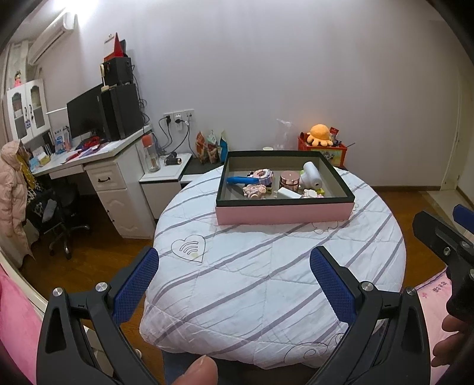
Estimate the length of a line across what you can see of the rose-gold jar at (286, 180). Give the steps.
Real size: about 4.3 cm
Opposite edges: (279, 179), (299, 182)
Apparent size = sqrt((299 - 279)^2 + (182 - 179)^2) = 20 px
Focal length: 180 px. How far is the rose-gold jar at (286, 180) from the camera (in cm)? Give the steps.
Depth = focal length * real size / apparent size = 180 * 4.3 / 20 = 38.7 cm
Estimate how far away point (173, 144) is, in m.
1.37
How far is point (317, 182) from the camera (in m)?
0.39
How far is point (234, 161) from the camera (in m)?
0.53
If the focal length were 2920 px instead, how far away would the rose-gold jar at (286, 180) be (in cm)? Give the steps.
Depth = focal length * real size / apparent size = 2920 * 4.3 / 20 = 627.8 cm
